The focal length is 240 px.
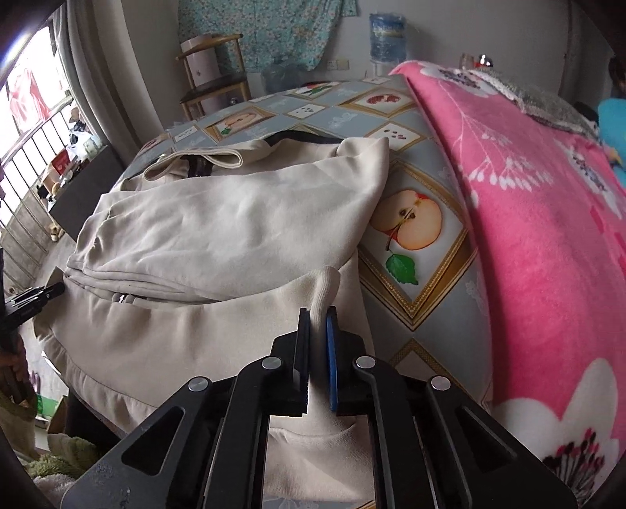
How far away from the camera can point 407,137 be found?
0.873 feet

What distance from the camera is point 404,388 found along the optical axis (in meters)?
0.06

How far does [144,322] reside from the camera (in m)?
0.16

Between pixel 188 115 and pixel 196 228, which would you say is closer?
pixel 196 228

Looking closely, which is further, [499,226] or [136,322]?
[499,226]

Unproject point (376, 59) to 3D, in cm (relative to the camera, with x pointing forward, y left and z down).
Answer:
(118.9, -38.8, -133.3)

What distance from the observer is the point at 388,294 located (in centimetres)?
16.5

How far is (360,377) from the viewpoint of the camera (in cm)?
7.5

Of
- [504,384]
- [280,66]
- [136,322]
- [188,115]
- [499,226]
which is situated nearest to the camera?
[504,384]

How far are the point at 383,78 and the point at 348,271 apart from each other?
0.51 meters

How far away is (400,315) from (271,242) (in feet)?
0.37

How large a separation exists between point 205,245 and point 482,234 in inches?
10.53

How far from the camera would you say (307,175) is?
238mm

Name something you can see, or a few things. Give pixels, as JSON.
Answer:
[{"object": "pink floral blanket", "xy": [548, 235]}]

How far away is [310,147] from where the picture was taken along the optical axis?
0.929 feet

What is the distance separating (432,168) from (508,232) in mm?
106

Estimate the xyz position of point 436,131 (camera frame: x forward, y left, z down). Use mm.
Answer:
(313, -185, -199)

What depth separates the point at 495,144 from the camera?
0.788ft
